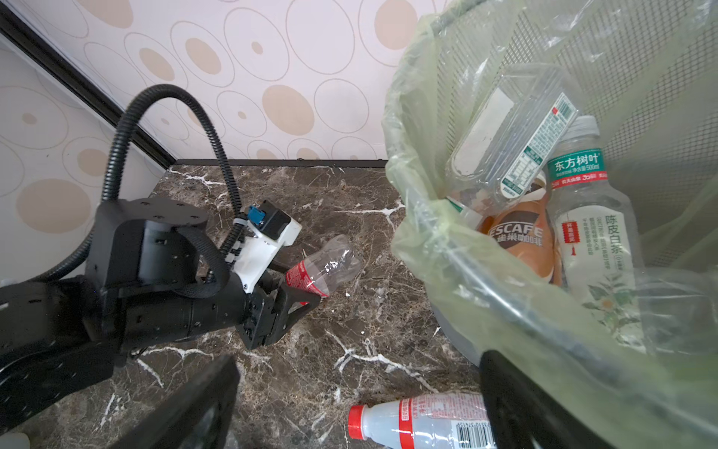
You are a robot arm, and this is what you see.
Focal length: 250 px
Q1. whats closer to the camera the surface at column 327, row 217 or the surface at column 211, row 159
A1. The surface at column 327, row 217

Q2. Is the surface at column 391, row 110 set back farther from the camera than the surface at column 582, row 196? Write 1 for yes and 0 for no.
A2. 0

Q3. What depth does the camera see the surface at column 143, row 23 at?
A3. 40.7 centimeters

Q4. How far is the surface at column 143, row 23 to the surface at column 391, row 110?
A4. 52.2 centimeters

Q5. distance camera the surface at column 485, row 38
A5. 18.9 centimeters

Q6. camera to the surface at column 144, row 173 distance pls
A6. 66.4 centimeters

Q7. how far the surface at column 485, row 38 from the surface at column 582, row 196
A7. 14.9 centimeters

